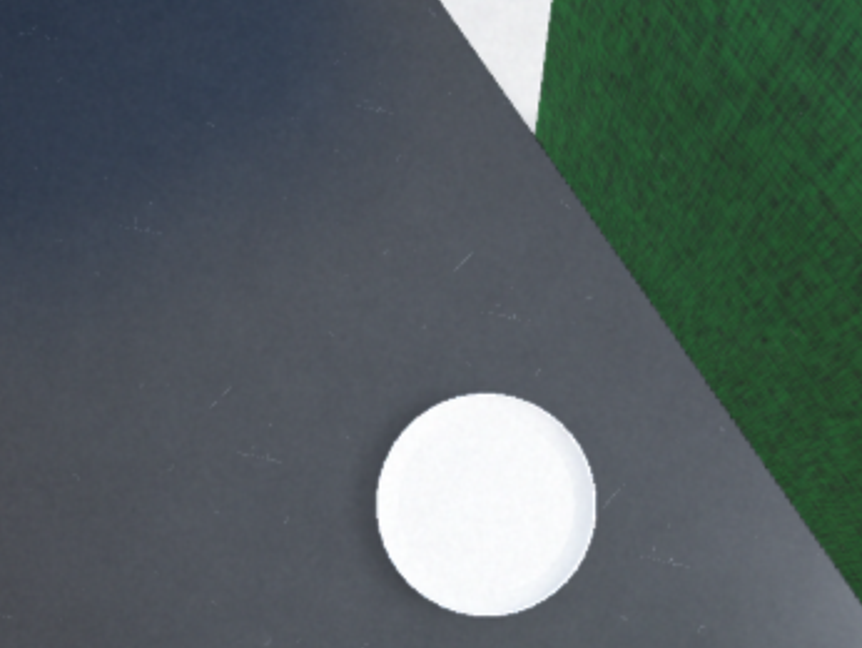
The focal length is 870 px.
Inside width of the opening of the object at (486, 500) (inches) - 5.5 inches
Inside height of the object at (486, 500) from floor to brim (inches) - 0.3 inches
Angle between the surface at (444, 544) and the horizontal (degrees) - 0°
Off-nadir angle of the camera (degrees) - 18°
